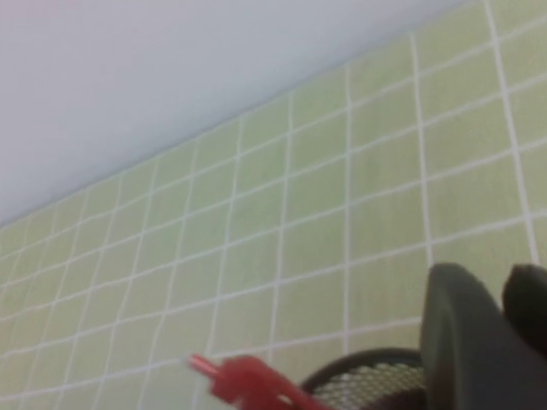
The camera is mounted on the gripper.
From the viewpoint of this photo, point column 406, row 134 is 359 mm away.
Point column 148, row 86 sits 472 mm from the camera.
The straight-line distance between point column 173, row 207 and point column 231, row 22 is 145 mm.
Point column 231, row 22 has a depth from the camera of 417 mm.
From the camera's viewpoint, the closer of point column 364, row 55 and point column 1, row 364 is point column 364, row 55.
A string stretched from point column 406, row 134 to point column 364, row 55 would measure 89 mm.
